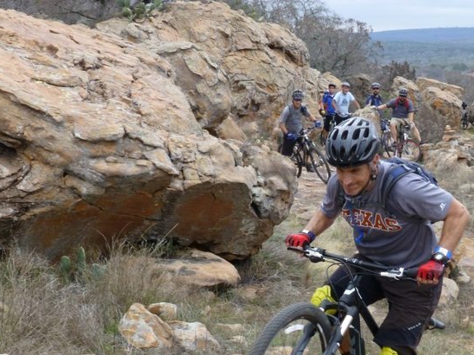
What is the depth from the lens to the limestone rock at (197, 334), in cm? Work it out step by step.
Edges: (173, 338), (217, 340)
Real size across the view ≈ 31.5 cm
Size in the image = sqrt((217 - 173)^2 + (340 - 338)^2) = 44 px
Focal length ≈ 820 px
Depth = focal length * real size / size in the image = 820 * 31.5 / 44 = 587.0 cm
